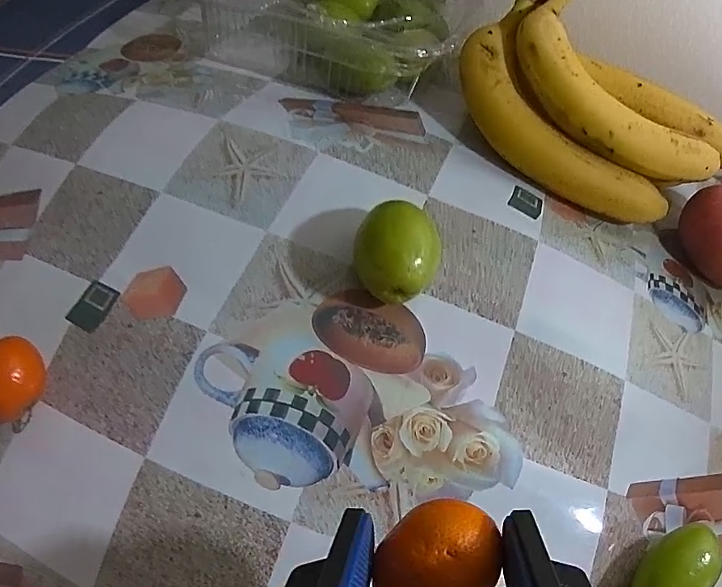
the spot at pixel (532,106) camera depth	0.290 m
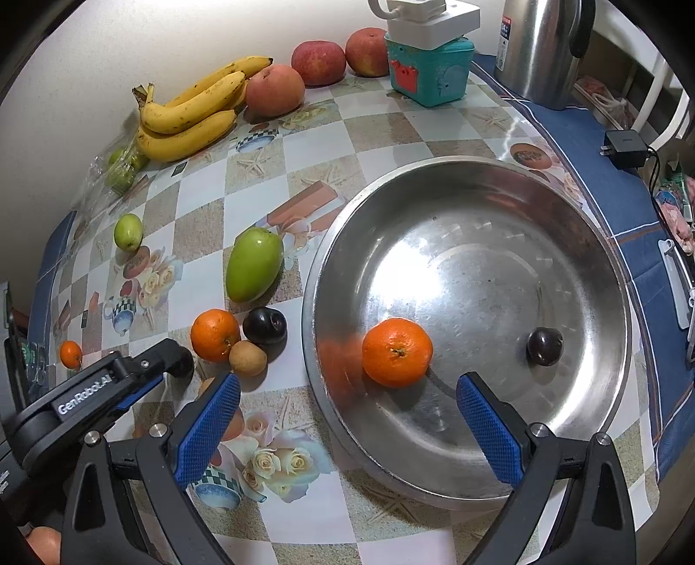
the spot at pixel (314,363) camera depth	0.141 m
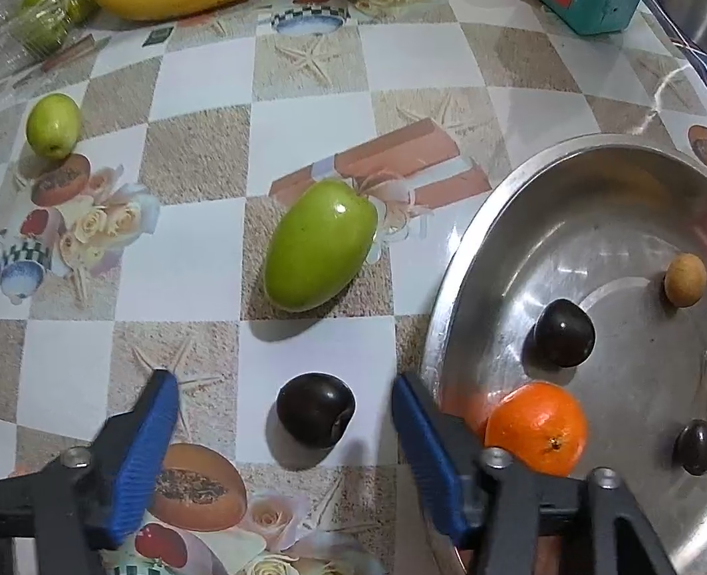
the spot at pixel (471,502) camera depth	0.069 m
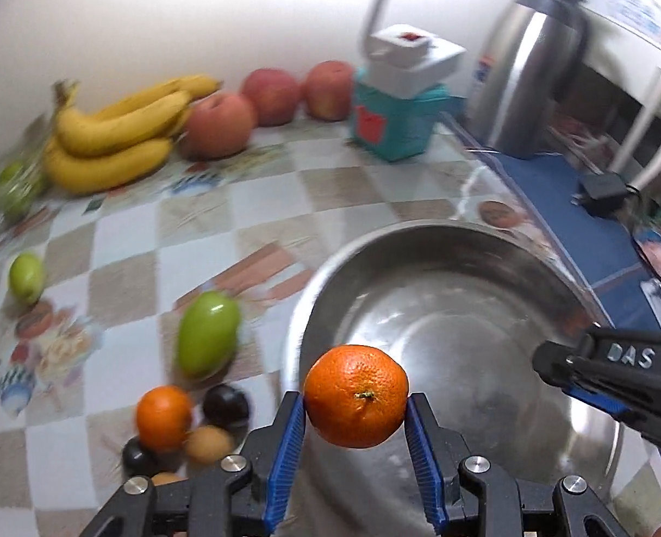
the spot at pixel (100,348) camera depth	0.194 m
